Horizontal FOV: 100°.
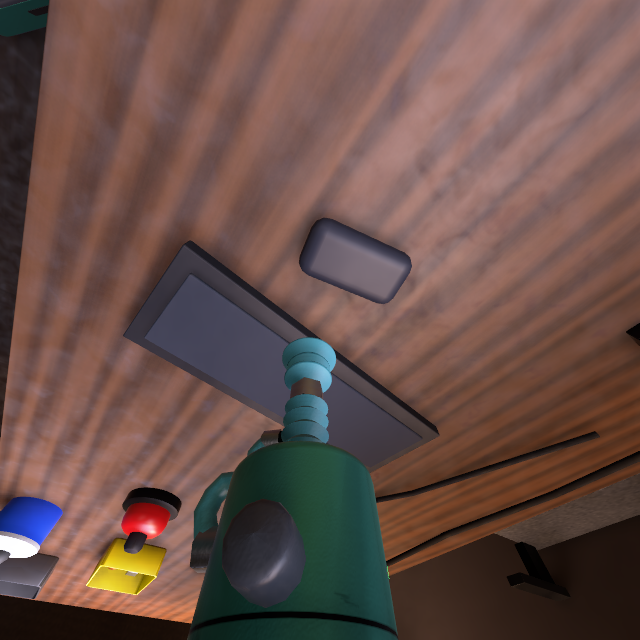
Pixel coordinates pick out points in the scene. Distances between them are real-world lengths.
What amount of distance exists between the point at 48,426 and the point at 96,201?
15.98 inches

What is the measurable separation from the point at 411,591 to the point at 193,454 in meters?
1.927

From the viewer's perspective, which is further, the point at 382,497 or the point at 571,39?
the point at 382,497

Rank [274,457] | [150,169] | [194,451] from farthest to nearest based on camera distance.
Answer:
[194,451]
[150,169]
[274,457]

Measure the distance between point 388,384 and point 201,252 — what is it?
0.294m

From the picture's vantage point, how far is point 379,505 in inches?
22.46

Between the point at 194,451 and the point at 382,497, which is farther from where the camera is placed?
the point at 382,497

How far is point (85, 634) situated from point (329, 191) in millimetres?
2999

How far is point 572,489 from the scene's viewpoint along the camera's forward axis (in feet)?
1.692

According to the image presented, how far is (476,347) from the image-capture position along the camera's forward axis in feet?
1.139

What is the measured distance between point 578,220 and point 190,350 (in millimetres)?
438

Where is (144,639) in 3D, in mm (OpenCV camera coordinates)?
(-1204, 2193, 1826)

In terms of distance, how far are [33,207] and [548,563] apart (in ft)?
6.495

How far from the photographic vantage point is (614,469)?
480 millimetres

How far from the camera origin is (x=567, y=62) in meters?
0.203

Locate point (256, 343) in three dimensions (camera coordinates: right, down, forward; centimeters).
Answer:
(-7.5, 2.8, 31.5)

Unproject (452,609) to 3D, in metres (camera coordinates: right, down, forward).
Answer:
(0.687, 1.500, 1.379)

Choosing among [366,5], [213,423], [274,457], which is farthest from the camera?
[213,423]

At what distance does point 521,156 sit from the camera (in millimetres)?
236

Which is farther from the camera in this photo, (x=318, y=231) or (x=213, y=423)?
(x=213, y=423)

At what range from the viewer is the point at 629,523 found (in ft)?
3.448

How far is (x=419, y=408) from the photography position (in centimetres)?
40.9

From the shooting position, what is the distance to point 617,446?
0.460m
